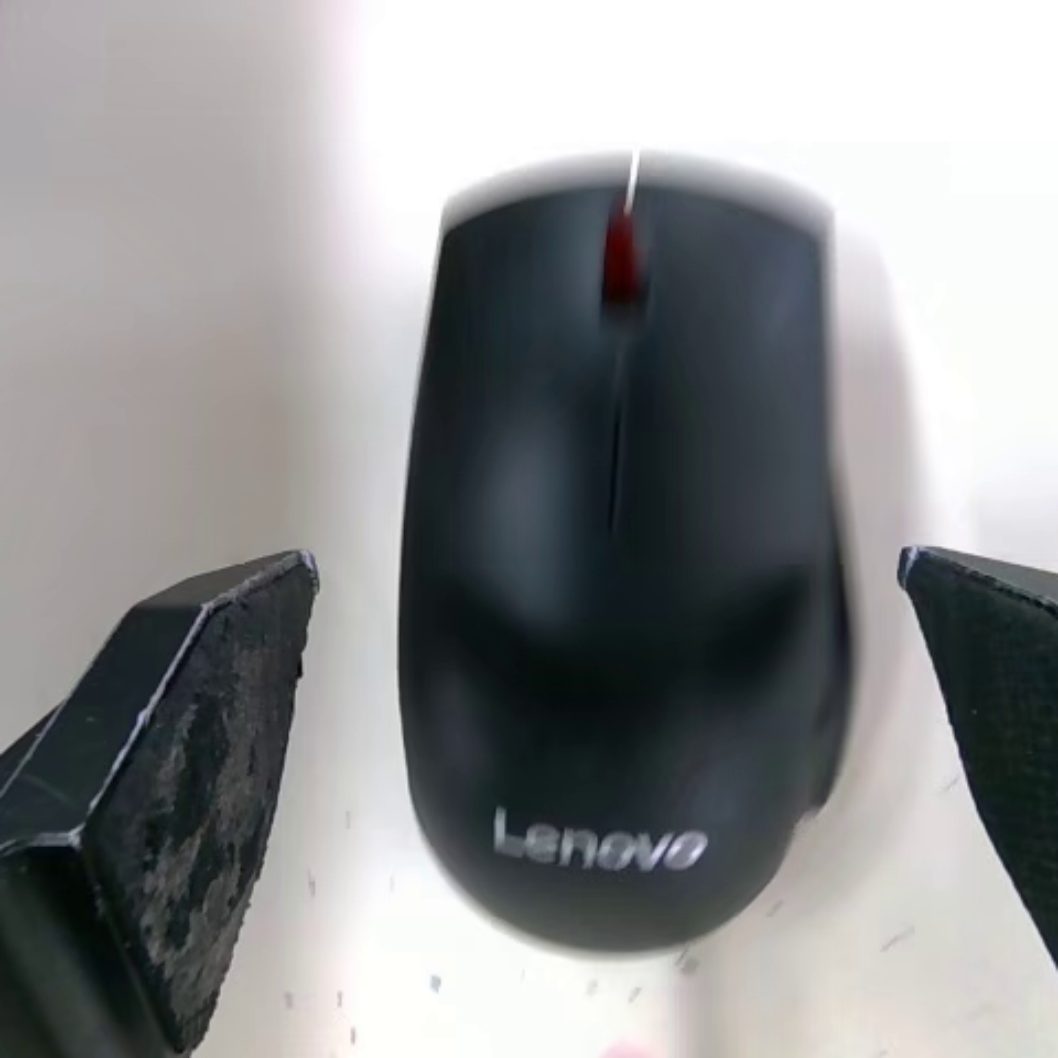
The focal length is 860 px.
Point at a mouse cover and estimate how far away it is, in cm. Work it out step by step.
Location: (627, 554)
Edges: (625, 186), (625, 951)
Size in pixels = 951 − 186 = 765 px
Real size ≈ 10.1 cm
Distance = focal length × real size ÷ size in pixels = 860 × 10.1 ÷ 765 = 11.4 cm
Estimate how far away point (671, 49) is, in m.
0.157
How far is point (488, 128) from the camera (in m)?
0.156
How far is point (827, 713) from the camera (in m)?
0.116
